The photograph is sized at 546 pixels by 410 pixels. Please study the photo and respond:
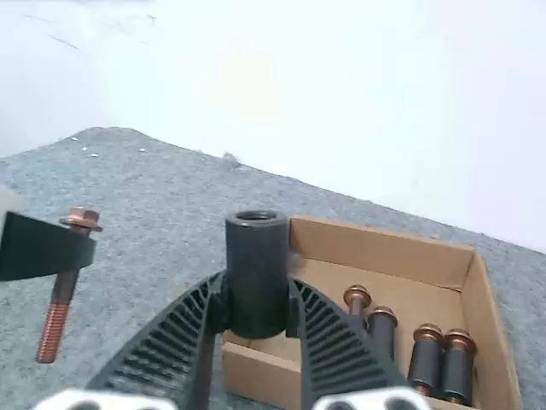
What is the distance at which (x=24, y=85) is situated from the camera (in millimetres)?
705

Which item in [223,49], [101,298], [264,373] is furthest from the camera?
[223,49]

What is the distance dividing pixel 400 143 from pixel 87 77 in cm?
48.9

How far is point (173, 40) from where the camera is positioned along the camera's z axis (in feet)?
1.664

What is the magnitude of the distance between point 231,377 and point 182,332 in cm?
14.8

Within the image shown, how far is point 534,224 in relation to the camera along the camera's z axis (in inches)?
15.75

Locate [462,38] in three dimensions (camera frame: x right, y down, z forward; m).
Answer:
(0.180, -0.152, 0.360)

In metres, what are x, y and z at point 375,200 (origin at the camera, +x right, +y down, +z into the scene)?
(0.131, -0.002, 0.472)

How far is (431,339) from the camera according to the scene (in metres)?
0.250

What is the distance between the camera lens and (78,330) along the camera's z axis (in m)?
0.281

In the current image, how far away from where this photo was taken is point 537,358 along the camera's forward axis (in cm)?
27.6

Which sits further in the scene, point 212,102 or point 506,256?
point 212,102

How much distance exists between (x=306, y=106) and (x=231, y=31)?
0.127 m

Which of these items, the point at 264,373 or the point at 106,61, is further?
the point at 106,61

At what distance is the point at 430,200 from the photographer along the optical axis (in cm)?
44.1

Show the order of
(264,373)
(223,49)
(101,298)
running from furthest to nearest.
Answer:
(223,49) → (101,298) → (264,373)

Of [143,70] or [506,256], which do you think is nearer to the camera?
[506,256]

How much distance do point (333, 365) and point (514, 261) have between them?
36.4 centimetres

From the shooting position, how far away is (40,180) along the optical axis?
0.482m

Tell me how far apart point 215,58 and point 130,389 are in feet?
1.541

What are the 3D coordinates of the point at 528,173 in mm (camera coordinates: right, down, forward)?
(256, -28, 382)

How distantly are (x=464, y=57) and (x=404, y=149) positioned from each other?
10.7 cm

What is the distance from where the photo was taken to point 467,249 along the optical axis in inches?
12.10
